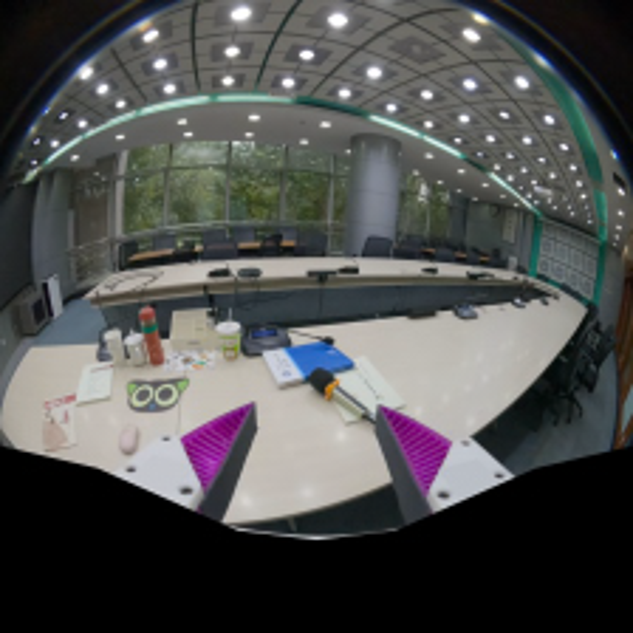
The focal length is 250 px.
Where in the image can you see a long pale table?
(481, 368)

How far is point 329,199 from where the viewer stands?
5801 mm

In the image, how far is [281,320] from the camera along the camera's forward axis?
246.5cm

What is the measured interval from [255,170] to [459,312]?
5.211 meters

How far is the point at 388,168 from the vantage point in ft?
12.410

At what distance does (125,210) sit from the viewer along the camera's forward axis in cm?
378.8

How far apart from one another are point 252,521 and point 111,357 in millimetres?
876

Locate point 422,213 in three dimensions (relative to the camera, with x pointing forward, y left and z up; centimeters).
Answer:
(701.2, -342.1, 331.9)

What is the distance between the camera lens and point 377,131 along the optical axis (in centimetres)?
341.8

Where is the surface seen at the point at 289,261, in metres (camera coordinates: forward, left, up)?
(2.668, 0.299, 0.598)

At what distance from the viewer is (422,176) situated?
20.120ft

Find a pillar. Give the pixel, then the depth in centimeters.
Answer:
[377,193], 396.5 centimeters

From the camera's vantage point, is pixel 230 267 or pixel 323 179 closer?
pixel 230 267

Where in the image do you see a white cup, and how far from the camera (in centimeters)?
[227, 340], 84.7 centimeters

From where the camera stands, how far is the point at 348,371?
0.870 m

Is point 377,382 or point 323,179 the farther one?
point 323,179

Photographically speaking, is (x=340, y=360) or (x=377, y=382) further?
(x=340, y=360)

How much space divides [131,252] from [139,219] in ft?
2.791

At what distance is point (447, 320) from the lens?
1.420 meters

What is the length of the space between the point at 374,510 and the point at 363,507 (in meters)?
0.072
